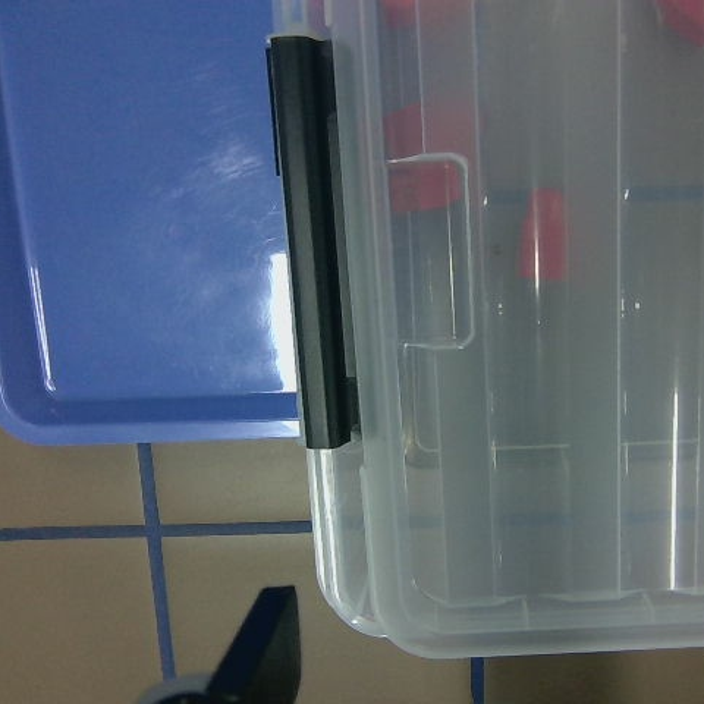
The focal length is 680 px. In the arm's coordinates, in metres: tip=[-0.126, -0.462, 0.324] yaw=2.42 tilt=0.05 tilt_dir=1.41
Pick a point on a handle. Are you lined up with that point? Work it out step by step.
Handle: pixel (299, 59)
Going straight down, the gripper lands at: (455, 363)
Offset right in the image ≈ -0.066 m
Offset up in the image ≈ 0.159 m
Image right, in the arm's axes = (cos(yaw), sin(yaw)) = (cos(2.42), sin(2.42)) = (-0.751, 0.661)
Image up, in the arm's axes = (-sin(yaw), cos(yaw)) = (-0.661, -0.751)
Move = offset right * image right + offset up * image up = -0.066 * (-0.751, 0.661) + 0.159 * (-0.661, -0.751) = (-0.056, -0.163) m
New position = tip + move = (-0.126, -0.462) + (-0.056, -0.163) = (-0.182, -0.625) m
Length of the move = sqrt((-0.056)^2 + (-0.163)^2) = 0.172 m
Lined up (within 0.02 m)? 0.172 >= 0.02, so no
